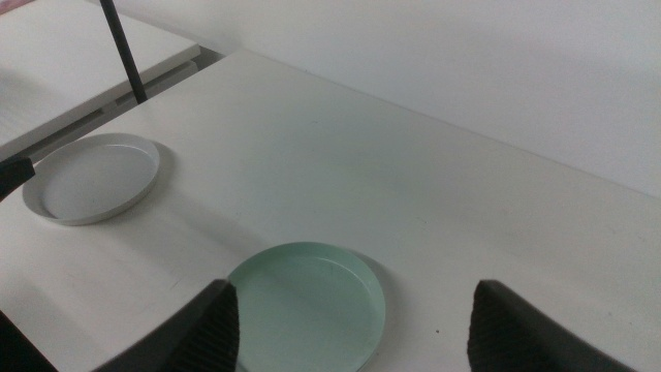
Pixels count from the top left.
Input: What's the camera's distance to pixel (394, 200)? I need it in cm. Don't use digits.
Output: sixty-two centimetres
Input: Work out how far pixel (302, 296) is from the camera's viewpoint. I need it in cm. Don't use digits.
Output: fifty-one centimetres
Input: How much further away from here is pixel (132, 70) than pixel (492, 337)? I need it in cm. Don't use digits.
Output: seventy centimetres
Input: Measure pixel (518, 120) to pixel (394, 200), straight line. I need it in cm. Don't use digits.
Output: twenty-two centimetres
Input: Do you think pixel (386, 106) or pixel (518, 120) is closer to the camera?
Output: pixel (518, 120)
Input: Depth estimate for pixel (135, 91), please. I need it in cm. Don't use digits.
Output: eighty-three centimetres
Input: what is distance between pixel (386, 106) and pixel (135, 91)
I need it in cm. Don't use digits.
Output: forty-four centimetres
